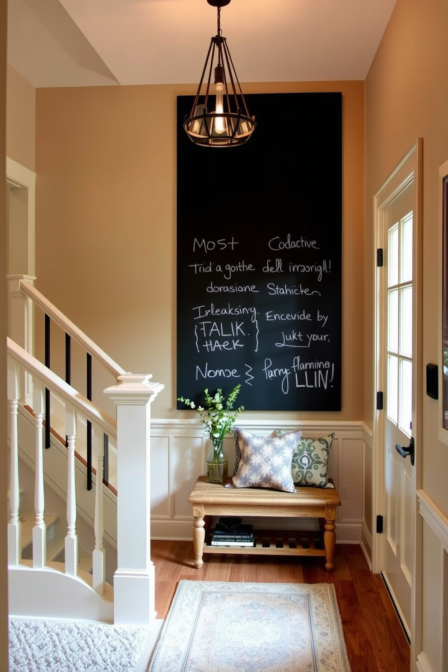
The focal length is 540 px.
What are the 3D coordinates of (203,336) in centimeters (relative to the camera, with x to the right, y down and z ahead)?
(-14, 0, 357)

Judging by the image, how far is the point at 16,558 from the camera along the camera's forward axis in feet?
8.02

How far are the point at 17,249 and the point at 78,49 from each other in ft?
4.27

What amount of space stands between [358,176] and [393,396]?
1504 millimetres

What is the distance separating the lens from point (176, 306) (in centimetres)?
359

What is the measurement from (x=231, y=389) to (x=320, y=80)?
81.9 inches

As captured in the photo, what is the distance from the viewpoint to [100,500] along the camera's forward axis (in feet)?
7.97

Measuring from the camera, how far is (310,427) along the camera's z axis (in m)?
3.52

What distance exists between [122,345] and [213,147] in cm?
142

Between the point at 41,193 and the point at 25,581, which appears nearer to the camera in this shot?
the point at 25,581

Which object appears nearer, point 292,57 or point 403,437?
point 403,437

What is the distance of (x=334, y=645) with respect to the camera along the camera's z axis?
7.68 feet

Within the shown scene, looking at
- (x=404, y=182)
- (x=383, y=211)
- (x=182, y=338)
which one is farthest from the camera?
(x=182, y=338)

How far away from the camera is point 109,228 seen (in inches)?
143

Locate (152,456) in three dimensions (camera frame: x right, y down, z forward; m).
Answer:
(-0.47, 0.80, 3.61)

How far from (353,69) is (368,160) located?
0.57 m

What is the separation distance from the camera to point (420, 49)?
6.86 ft

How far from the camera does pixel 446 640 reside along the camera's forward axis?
1722mm

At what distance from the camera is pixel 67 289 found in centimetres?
367

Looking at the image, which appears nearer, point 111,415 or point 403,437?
point 403,437

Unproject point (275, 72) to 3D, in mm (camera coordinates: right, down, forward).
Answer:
(325, -1653, 3398)

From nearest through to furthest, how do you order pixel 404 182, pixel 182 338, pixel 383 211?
pixel 404 182 → pixel 383 211 → pixel 182 338

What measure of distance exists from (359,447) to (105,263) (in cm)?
207
